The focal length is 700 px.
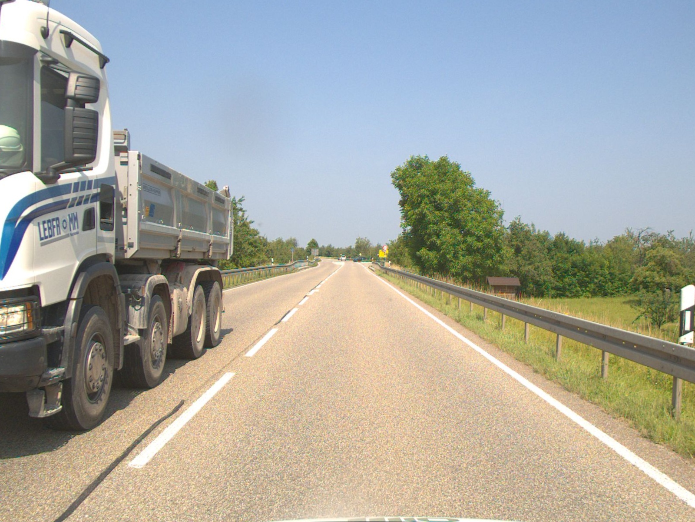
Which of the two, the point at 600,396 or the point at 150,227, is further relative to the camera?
the point at 150,227

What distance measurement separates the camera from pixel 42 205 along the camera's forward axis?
5.99 m

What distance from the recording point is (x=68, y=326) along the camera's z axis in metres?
6.00

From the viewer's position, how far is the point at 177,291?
29.8 feet

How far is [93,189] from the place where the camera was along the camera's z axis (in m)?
6.25

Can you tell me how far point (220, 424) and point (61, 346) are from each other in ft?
4.92

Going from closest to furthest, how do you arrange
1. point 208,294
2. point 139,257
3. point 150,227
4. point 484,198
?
point 139,257, point 150,227, point 208,294, point 484,198

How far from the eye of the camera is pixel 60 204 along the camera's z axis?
237 inches

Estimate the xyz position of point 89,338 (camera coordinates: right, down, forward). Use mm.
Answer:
(-2219, 631, 6094)

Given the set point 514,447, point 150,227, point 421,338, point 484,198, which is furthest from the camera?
point 484,198

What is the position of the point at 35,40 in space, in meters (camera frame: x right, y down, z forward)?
(-2.86, -1.93, 6.52)

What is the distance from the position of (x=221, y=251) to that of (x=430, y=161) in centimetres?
4709

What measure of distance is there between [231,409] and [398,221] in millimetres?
47936

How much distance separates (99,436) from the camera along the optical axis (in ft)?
19.5

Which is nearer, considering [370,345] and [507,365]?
[507,365]

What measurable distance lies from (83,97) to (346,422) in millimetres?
3696

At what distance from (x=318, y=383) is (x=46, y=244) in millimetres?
3653

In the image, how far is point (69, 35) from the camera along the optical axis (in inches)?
256

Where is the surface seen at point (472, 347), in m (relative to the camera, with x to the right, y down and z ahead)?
(2.18, 1.43, 12.15)

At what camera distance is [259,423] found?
6.51m

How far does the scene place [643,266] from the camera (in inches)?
2938

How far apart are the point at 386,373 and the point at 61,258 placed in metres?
4.66
